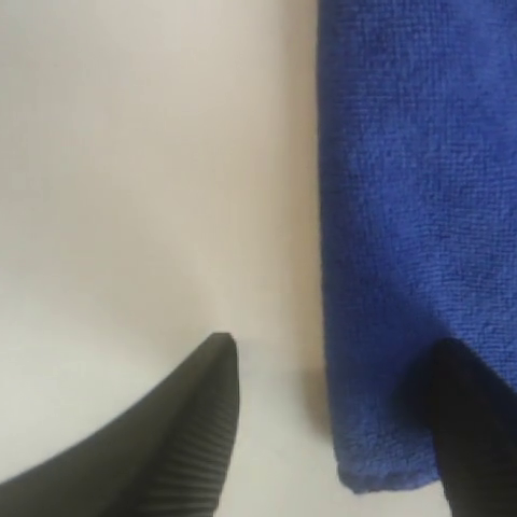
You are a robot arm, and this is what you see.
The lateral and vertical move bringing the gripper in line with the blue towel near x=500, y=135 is 0.036 m right and 0.053 m up.
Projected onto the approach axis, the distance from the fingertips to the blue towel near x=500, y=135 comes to 0.011 m.
